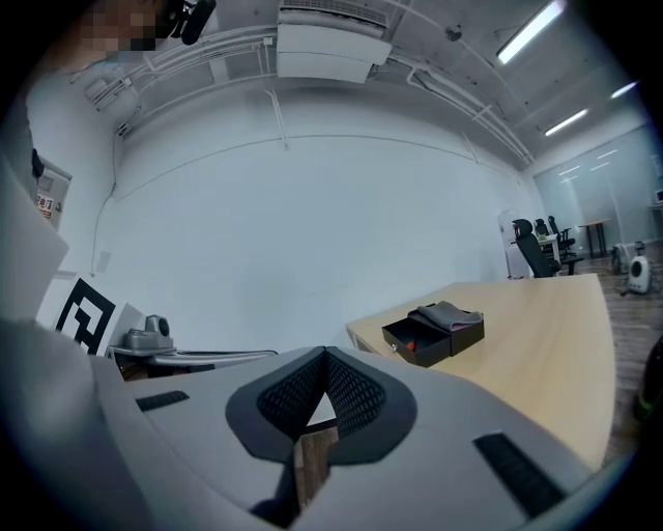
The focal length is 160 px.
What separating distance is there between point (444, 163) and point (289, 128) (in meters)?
1.535

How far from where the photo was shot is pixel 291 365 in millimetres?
79

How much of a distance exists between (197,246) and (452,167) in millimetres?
2351

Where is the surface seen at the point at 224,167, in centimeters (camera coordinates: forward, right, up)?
(87.2, -76.0, 69.6)

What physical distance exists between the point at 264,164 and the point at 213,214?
1.568 feet

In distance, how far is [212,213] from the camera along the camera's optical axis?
82.6 cm

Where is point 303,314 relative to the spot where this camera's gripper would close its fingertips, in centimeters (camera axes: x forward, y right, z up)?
(73.4, -15.2, -22.0)

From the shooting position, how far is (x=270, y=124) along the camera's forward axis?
0.959 meters

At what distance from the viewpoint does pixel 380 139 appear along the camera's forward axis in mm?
1127

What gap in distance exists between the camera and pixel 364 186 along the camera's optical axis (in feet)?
3.344

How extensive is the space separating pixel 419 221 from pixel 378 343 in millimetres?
945

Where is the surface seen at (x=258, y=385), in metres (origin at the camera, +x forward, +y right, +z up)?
(0.054, -0.031, -0.052)

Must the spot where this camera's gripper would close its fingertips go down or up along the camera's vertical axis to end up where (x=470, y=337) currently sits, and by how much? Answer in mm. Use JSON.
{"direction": "down", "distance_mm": 140}

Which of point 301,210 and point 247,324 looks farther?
point 301,210

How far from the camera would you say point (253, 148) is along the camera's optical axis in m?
0.924

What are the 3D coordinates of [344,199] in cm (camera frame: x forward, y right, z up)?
(97.8, 8.5, 43.4)

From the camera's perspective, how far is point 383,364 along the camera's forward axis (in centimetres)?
7.7

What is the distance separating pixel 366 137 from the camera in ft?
3.618

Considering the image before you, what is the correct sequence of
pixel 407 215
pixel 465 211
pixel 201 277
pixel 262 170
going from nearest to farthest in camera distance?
pixel 201 277 < pixel 262 170 < pixel 407 215 < pixel 465 211

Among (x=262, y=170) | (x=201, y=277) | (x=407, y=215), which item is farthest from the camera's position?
(x=407, y=215)

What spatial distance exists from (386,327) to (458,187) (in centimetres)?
162.6

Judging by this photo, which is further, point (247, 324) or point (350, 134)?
point (350, 134)

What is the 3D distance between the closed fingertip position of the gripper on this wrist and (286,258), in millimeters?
806

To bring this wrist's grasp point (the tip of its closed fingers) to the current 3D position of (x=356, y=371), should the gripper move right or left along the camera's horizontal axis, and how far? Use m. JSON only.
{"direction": "right", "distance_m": 0.020}

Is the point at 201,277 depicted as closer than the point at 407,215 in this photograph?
Yes

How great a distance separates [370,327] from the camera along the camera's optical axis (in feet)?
2.343

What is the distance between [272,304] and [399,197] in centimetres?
112.3
